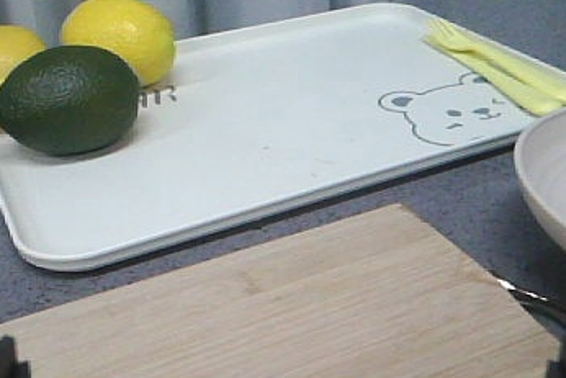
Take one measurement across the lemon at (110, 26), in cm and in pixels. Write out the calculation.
True size ≈ 7.5 cm
Opposite edges: (76, 8), (173, 59)
Apparent size = sqrt((173 - 76)^2 + (59 - 8)^2) = 110 px
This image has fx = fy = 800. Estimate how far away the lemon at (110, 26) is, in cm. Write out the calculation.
Depth = focal length * true size / apparent size = 800 * 7.5 / 110 = 54.5 cm
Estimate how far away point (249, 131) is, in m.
0.519
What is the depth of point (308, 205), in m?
0.437
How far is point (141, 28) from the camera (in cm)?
54.7
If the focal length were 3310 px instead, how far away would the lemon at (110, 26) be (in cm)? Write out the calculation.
Depth = focal length * true size / apparent size = 3310 * 7.5 / 110 = 225.7 cm
